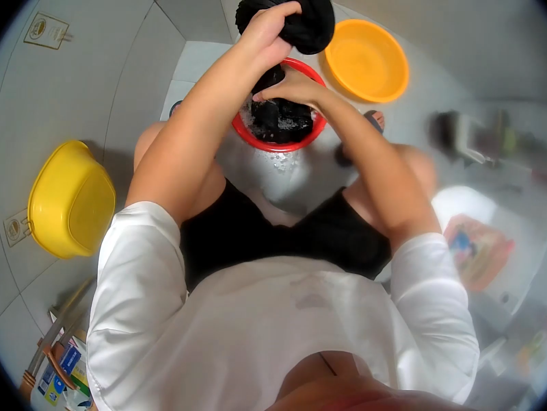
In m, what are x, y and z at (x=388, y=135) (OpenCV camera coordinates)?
(0.555, -0.340, 0.875)

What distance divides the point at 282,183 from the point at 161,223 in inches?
27.05

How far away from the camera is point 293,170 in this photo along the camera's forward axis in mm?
876

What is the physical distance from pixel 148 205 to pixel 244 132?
555mm

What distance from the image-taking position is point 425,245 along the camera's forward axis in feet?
0.775

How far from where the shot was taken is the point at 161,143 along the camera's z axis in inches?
9.00

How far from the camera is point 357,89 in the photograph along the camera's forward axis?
2.260 ft

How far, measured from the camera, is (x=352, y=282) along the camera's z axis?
29.7 centimetres

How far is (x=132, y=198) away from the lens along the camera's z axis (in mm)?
238

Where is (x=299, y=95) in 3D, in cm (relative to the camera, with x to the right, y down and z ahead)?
(4.4, -19.4, 33.5)

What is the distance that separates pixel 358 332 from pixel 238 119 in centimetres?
73.3

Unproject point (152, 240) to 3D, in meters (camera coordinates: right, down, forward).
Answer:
(-0.142, 0.042, 0.215)

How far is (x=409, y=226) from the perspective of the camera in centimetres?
27.9

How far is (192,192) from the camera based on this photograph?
292mm

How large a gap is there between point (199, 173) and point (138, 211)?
3.94 inches

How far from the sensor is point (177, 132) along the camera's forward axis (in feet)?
0.739
